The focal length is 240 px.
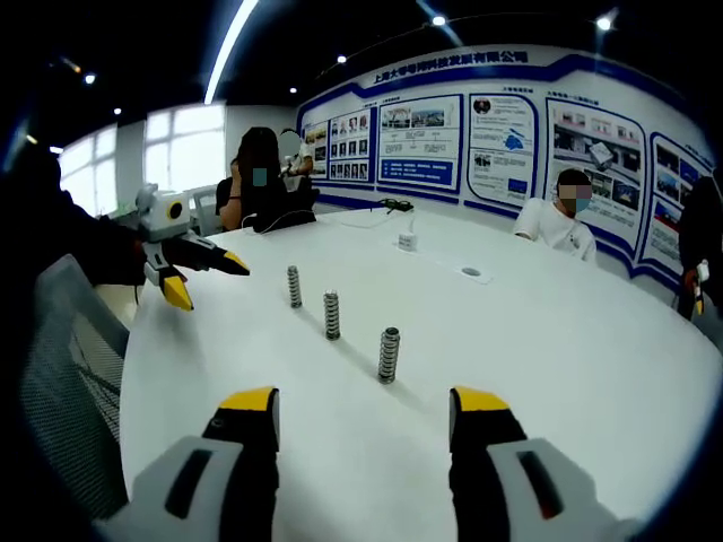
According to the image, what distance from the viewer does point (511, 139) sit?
1.509 meters

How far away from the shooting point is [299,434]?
0.151m

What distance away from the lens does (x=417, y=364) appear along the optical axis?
0.228 m

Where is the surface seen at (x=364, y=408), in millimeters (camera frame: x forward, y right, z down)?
(179, -1, 108)

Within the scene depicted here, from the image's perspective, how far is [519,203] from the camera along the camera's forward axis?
1.681 metres

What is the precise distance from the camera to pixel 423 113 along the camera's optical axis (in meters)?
2.068

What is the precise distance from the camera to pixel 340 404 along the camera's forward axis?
181mm

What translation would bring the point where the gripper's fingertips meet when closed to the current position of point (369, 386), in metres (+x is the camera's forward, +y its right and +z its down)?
(0.076, 0.000, 0.036)

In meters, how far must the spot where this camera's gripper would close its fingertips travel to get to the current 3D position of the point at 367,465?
0.070

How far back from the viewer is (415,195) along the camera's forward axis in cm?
256.1

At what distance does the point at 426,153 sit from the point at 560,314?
2.416 meters

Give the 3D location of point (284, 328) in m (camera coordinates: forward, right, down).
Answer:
(0.274, -0.099, 0.060)

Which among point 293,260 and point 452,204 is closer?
point 293,260

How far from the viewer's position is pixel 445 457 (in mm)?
132

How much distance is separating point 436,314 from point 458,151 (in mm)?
2239

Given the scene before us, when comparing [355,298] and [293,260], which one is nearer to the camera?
[355,298]

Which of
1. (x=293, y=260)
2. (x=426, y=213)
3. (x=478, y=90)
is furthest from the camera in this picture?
(x=478, y=90)

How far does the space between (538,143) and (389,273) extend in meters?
1.986

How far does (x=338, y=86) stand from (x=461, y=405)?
4.235m

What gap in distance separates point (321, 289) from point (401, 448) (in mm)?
268

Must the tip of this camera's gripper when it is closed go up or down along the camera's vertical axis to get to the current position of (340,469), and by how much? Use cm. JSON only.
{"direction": "down", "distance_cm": 7.1}

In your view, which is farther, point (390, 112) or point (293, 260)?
point (390, 112)

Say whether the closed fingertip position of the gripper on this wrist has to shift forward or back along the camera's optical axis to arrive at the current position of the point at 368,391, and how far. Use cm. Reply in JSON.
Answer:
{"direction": "forward", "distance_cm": 7.0}

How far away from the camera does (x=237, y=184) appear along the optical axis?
91.2 centimetres

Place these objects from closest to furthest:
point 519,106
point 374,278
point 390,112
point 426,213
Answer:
point 374,278, point 426,213, point 519,106, point 390,112

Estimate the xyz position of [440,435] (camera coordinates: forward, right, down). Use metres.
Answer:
(0.152, 0.059, 0.123)

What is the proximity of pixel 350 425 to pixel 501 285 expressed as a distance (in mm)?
377
